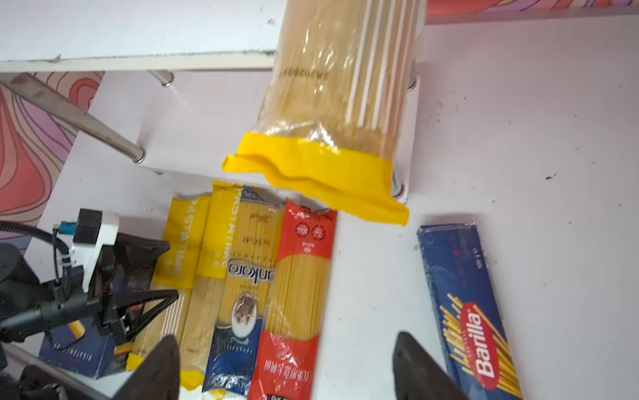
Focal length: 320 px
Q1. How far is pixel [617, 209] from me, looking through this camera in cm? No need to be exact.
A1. 46 centimetres.

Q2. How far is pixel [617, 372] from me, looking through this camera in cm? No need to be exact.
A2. 42 centimetres.

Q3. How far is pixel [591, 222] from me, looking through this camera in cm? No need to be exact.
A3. 46 centimetres.

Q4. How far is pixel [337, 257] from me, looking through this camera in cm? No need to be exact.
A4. 51 centimetres.

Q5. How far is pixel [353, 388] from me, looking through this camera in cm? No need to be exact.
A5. 46 centimetres.

